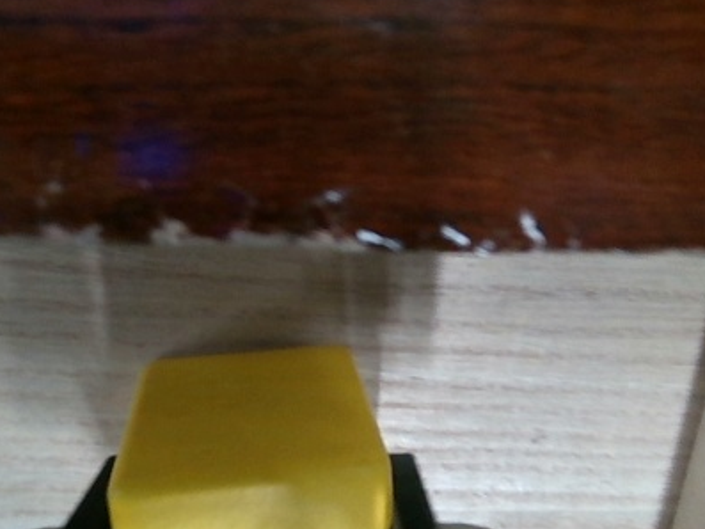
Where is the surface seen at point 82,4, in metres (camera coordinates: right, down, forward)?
(-0.025, -0.025, 0.062)

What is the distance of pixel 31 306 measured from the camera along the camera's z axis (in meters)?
0.153

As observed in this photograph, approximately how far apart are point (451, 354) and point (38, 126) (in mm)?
129

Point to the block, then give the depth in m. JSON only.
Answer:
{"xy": [253, 489], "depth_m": 0.118}

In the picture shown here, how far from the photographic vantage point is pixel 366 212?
0.229ft

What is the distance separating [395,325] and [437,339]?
0.46 inches

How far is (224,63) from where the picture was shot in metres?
0.065

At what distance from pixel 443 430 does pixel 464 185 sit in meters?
0.122

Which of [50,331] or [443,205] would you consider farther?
[50,331]

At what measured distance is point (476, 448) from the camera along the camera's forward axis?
0.606 feet

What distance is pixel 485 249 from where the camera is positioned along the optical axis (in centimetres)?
7.3

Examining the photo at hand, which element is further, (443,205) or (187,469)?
(187,469)

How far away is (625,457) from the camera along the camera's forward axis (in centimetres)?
19.3

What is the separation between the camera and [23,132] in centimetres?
6.3

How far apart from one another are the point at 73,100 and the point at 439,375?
0.130 meters

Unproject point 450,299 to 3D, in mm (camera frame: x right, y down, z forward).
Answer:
(24, 8, 170)

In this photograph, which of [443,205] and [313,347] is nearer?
[443,205]

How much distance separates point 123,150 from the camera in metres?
0.065
